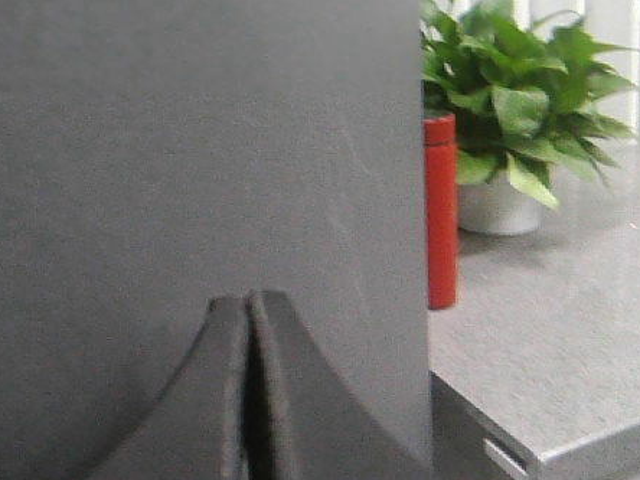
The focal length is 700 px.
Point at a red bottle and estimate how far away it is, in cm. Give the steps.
Location: (440, 211)
Opposite edges: (439, 116), (444, 307)
Size in pixels = sqrt((444 - 439)^2 + (307 - 116)^2) = 191 px
Physical size: about 23.5 cm
Distance from the camera = focal length * physical size / size in pixels = 700 * 23.5 / 191 = 86.1 cm
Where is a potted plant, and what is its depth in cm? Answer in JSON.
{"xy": [519, 95], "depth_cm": 92.7}
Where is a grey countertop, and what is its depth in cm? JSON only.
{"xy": [591, 349], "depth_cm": 74.5}
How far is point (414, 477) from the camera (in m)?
0.066
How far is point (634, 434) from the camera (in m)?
0.623
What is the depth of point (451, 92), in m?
0.994
